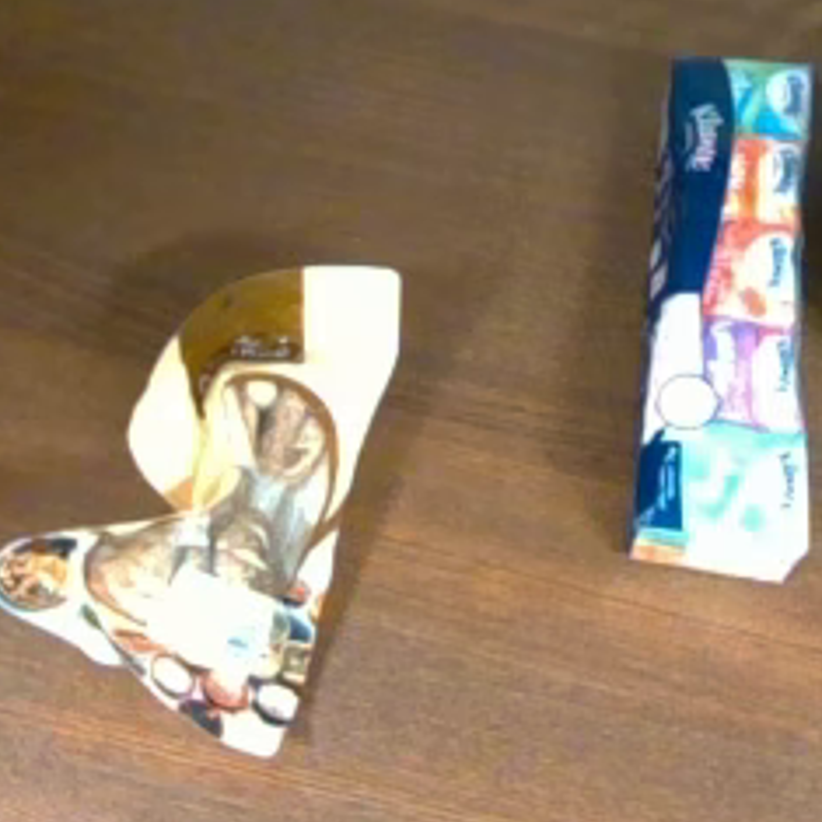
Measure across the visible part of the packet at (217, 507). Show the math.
Actual span ≈ 20.0 cm
Endpoints: (120, 667), (362, 269)
Span in the image = √((362 − 120)² + (667 − 269)²) = 466 px
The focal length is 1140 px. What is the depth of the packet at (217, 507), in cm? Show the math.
Distance = focal length × actual span / span in the image = 1140 × 20.0 / 466 = 48.9 cm
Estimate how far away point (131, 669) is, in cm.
47.4
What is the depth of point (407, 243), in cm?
61.3
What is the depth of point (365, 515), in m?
0.537
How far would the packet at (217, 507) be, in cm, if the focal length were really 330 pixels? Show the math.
Distance = focal length × actual span / span in the image = 330 × 20.0 / 466 = 14.2 cm
